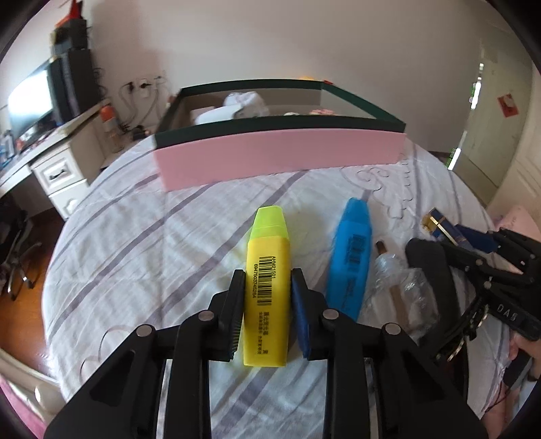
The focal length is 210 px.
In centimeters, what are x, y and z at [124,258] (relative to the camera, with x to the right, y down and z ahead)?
(-10.4, 2.6, 12.7)

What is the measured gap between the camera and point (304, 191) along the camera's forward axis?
0.182 metres

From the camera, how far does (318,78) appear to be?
1105 millimetres

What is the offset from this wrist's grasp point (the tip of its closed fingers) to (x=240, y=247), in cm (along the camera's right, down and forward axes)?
(-1.7, -1.8, 0.9)

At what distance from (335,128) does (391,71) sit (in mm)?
1712

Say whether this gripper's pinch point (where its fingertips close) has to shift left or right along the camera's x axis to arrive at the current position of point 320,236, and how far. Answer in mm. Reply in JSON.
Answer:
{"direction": "right", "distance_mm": 40}

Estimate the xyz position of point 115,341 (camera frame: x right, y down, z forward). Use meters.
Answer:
(-0.090, 0.072, 0.085)

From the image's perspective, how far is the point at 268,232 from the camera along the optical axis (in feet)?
0.402

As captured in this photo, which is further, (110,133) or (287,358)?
(110,133)

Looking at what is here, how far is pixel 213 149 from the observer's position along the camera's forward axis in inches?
6.59

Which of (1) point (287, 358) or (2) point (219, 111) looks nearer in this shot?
(1) point (287, 358)

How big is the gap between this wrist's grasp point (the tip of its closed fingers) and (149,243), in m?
0.088

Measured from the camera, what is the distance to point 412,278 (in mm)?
105

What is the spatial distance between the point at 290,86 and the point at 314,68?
41.55 inches

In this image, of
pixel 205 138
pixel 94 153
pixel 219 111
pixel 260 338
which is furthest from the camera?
pixel 94 153

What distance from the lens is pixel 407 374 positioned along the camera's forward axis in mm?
41

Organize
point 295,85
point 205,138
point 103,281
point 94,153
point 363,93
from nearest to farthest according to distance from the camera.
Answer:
point 103,281
point 205,138
point 295,85
point 94,153
point 363,93

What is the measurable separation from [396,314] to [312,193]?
0.122 meters

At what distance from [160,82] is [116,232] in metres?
1.193

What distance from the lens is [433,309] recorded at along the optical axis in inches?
3.67

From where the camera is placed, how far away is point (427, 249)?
12.9 cm

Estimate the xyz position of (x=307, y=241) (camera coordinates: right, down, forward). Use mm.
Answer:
(29, 14, 143)

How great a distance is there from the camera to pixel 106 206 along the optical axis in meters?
0.164

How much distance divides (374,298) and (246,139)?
154 millimetres

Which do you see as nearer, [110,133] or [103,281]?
[103,281]

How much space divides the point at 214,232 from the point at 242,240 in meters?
0.022

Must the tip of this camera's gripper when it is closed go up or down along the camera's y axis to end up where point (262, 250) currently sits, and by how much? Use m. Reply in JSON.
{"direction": "up", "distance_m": 0.019}
